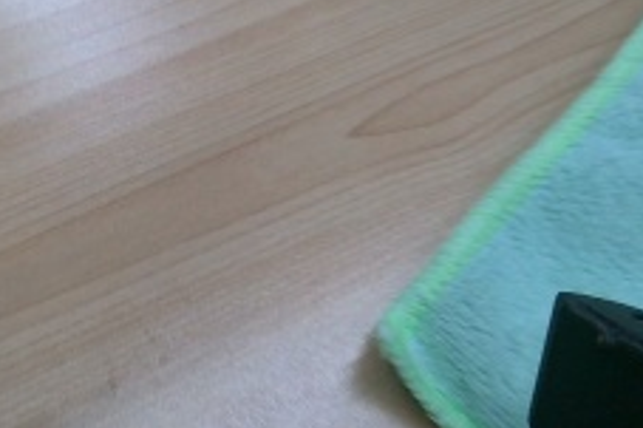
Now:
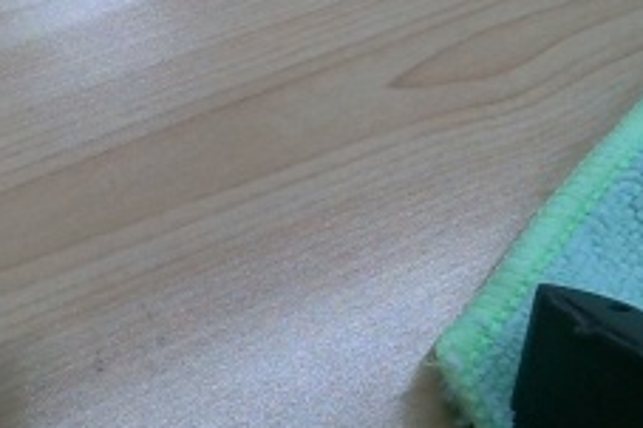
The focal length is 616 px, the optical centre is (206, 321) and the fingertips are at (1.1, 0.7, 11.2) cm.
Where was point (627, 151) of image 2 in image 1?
[542, 163]
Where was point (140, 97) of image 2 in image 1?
[136, 154]
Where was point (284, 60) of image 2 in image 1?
[259, 117]
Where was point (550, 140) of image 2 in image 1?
[486, 176]
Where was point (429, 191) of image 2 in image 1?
[384, 225]
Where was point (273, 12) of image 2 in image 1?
[248, 75]
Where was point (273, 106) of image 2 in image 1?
[250, 157]
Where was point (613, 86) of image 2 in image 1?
[539, 127]
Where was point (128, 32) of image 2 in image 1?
[125, 98]
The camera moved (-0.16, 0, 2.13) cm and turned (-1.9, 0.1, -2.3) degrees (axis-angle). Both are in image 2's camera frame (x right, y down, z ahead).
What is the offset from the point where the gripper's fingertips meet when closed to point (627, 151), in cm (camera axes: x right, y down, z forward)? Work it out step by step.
Same point in image 1: (542, 163)
Lens distortion: small
Corrected for the turn = (542, 163) rotated by (1.9, -0.1, 2.3) degrees = (550, 155)
Parallax in x = 550 - 627 = -77 px
Pixels from centre = 550 - 206 = 344 px
Depth = (focal length * move right - pixels from centre * move ahead) / parallax = (616 * (-0.16) - 344 * 2.13) / (-77) = (-98.56 - 732.72) / (-77) = -831.28 / (-77) = 10.8 cm
Right of the camera = (x - centre x) * depth / focal length = (627 - 206) * 10.8 / 616 = 7.4 cm
Down from the camera = (y - centre y) * depth / focal length = (151 - 321) * 10.8 / 616 = -3.0 cm
Offset = (right, down, depth) - fingertips = (7.4, -3.0, 10.8) - (1.1, 0.7, 11.2) = (6.3, -3.7, -0.4) cm
Would closing now pinch that exact spot? no
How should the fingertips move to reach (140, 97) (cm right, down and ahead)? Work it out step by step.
Same point in image 1: (136, 154)
Lens distortion: small
Corrected for the turn = (136, 154) rotated by (1.9, -0.1, 2.3) degrees = (141, 129)
Parallax in y = 129 - 97 = 32 px
Pixels from centre = 129 - 321 = -192 px
Depth = (focal length * move down - pixels from centre * move ahead) / parallax = (616 * 0 - (-192) * 2.13) / 32 = (0 - (-408.96)) / 32 = 408.96 / 32 = 12.8 cm
Right of the camera = (x - centre x) * depth / focal length = (140 - 206) * 12.8 / 616 = -1.4 cm
Down from the camera = (y - centre y) * depth / focal length = (97 - 321) * 12.8 / 616 = -4.7 cm
Offset = (right, down, depth) - fingertips = (-1.4, -4.7, 12.8) - (1.1, 0.7, 11.2) = (-2.5, -5.4, 1.6) cm
Would closing now pinch that exact spot? no
